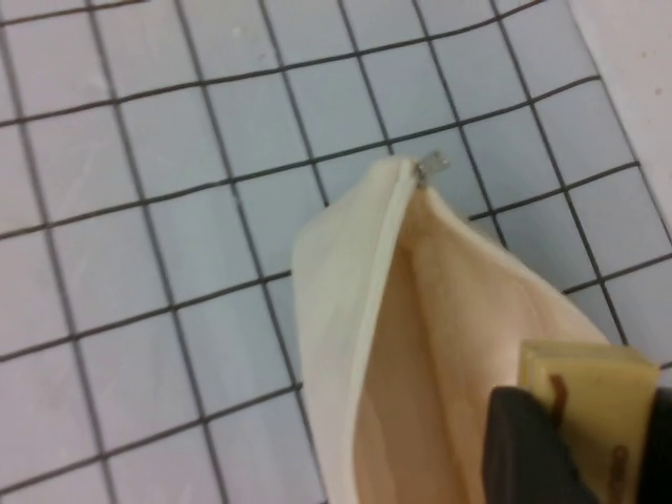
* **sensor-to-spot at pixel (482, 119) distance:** 34.5 centimeters
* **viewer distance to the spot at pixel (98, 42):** 30.9 centimeters
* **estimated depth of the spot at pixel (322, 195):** 31.4 centimeters
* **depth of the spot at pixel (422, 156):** 33.1 centimeters
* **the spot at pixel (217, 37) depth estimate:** 32.3 centimeters
